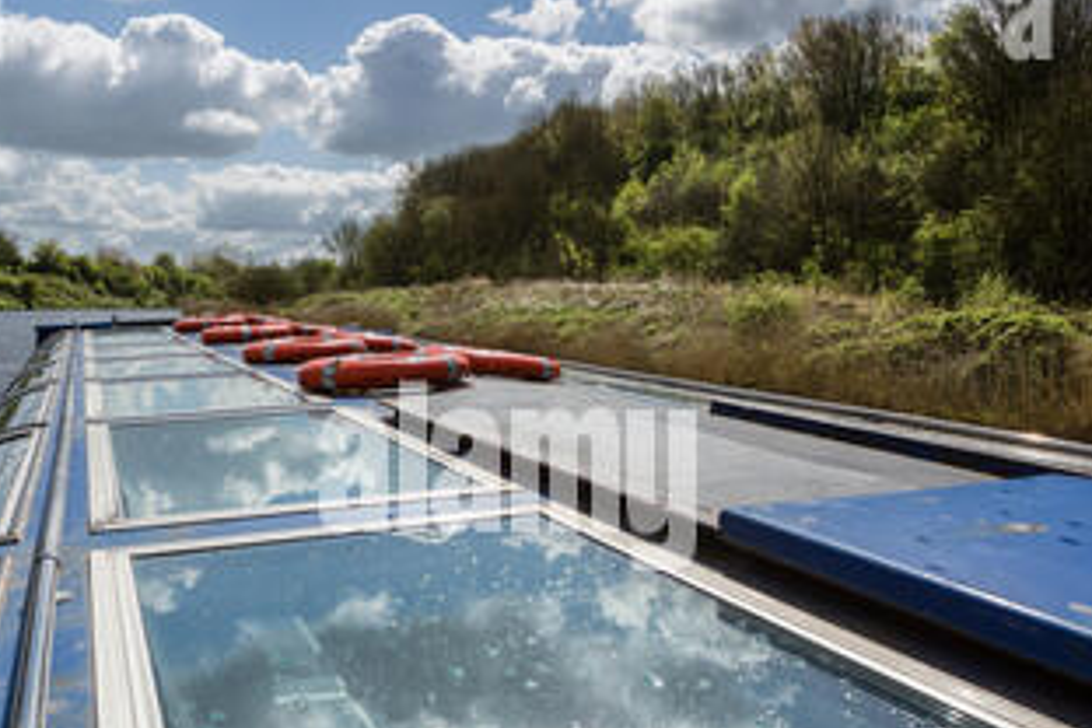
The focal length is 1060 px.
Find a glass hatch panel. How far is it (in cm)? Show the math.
Pixel: (264, 467)
Opposite edges: (117, 467), (463, 477)
Span in the image = √((463 - 117)² + (477 - 467)²) = 346 px
Actual span ≈ 100.1 cm
Depth = focal length × actual span / span in the image = 1060 × 100.1 / 346 = 306.7 cm
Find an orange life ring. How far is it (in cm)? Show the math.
Pixel: (383, 372)
Opposite edges: (302, 376), (467, 365)
Span in the image = √((467 - 302)² + (376 - 365)²) = 165 px
Actual span ≈ 69.1 cm
Depth = focal length × actual span / span in the image = 1060 × 69.1 / 165 = 443.9 cm
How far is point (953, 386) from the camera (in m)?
4.271
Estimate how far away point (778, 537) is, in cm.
215.3
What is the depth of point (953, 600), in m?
1.827
